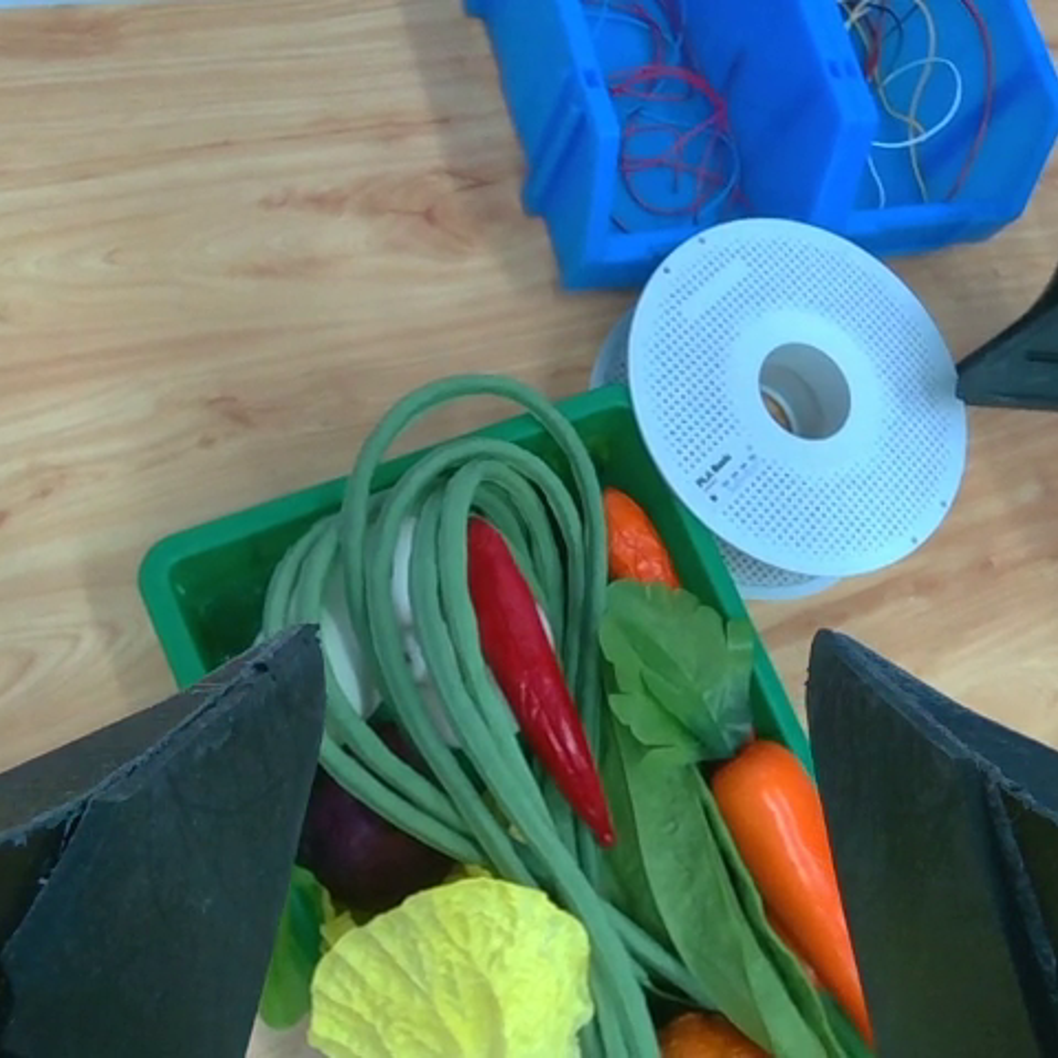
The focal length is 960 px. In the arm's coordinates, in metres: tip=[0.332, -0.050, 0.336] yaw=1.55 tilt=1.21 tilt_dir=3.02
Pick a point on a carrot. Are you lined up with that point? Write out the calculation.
Carrot: at (765, 794)
Going straight down, the gripper lands at: (397, 763)
Error right in the image ≈ 0.163 m
Error up in the image ≈ -0.008 m
Image right, in the arm's axes = (cos(yaw), sin(yaw)) = (cos(1.55), sin(1.55)) = (0.021, 1.000)
Image up, in the arm's axes = (-sin(yaw), cos(yaw)) = (-1.000, 0.021)
Move = error right × image right + error up × image up = 0.163 × (0.021, 1.000) + (-0.008) × (-1.000, 0.021) = (0.011, 0.163) m
New position = tip + move = (0.332, -0.050) + (0.011, 0.163) = (0.343, 0.113) m
Length of the move = √(0.011² + 0.163²) = 0.163 m
Lined up (within 0.02 m)? 0.163 ≥ 0.02, so no
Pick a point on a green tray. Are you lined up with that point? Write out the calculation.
Green tray: at (208, 567)
Going straight down, the gripper lands at: (397, 763)
Error right in the image ≈ -0.082 m
Error up in the image ≈ 0.080 m
Image right, in the arm's axes = (cos(yaw), sin(yaw)) = (cos(1.55), sin(1.55)) = (0.021, 1.000)
Image up, in the arm's axes = (-sin(yaw), cos(yaw)) = (-1.000, 0.021)
Move = error right × image right + error up × image up = -0.082 × (0.021, 1.000) + 0.080 × (-1.000, 0.021) = (-0.082, -0.080) m
New position = tip + move = (0.332, -0.050) + (-0.082, -0.080) = (0.250, -0.130) m
Length of the move = √((-0.082)² + (-0.080)²) = 0.115 m
Lined up (within 0.02 m)? 0.115 ≥ 0.02, so no
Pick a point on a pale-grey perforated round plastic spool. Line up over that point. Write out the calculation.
Pale-grey perforated round plastic spool: at (772, 314)
Going straight down, the gripper lands at: (397, 763)
Error right in the image ≈ 0.182 m
Error up in the image ≈ 0.239 m
Image right, in the arm's axes = (cos(yaw), sin(yaw)) = (cos(1.55), sin(1.55)) = (0.021, 1.000)
Image up, in the arm's axes = (-sin(yaw), cos(yaw)) = (-1.000, 0.021)
Move = error right × image right + error up × image up = 0.182 × (0.021, 1.000) + 0.239 × (-1.000, 0.021) = (-0.235, 0.187) m
New position = tip + move = (0.332, -0.050) + (-0.235, 0.187) = (0.097, 0.137) m
Length of the move = √((-0.235)² + 0.187²) = 0.300 m
Lined up already (within 0.02 m)? 0.300 ≥ 0.02, so no
